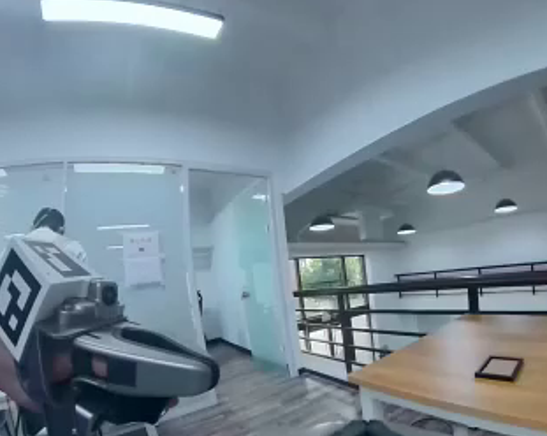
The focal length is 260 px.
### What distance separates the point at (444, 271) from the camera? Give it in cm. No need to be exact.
537 centimeters

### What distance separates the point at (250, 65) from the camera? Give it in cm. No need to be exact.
290 centimeters

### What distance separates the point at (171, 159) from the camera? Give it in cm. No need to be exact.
274 centimeters

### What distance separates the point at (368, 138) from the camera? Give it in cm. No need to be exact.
215 centimeters

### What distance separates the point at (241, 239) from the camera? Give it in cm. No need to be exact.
364 centimeters

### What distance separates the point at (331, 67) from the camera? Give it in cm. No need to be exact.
261 centimeters

